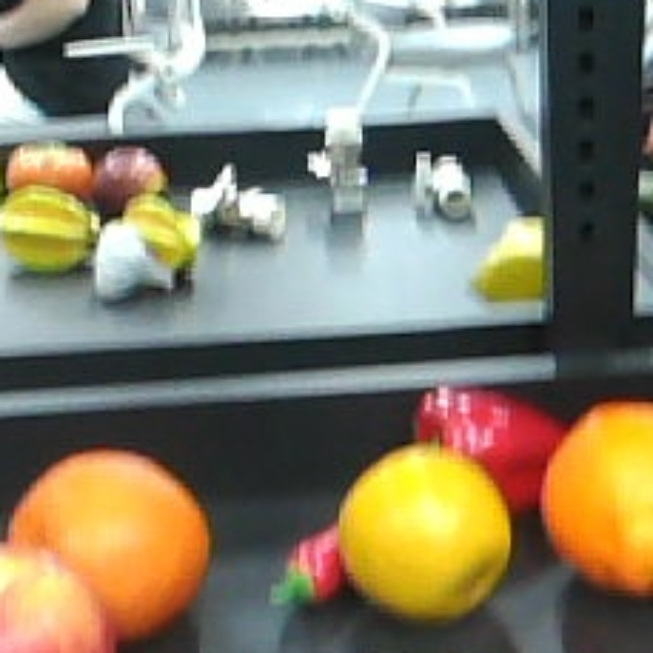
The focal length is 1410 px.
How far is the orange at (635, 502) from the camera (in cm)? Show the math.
Real size ≈ 10.0 cm
Edges: (635, 403), (635, 594)
Size in the image = 594 - 403 = 191 px
Depth = focal length · real size / size in the image = 1410 · 10.0 / 191 = 73.8 cm
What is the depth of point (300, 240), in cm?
145.2
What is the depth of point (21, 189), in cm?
155.1
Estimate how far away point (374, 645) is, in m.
0.692
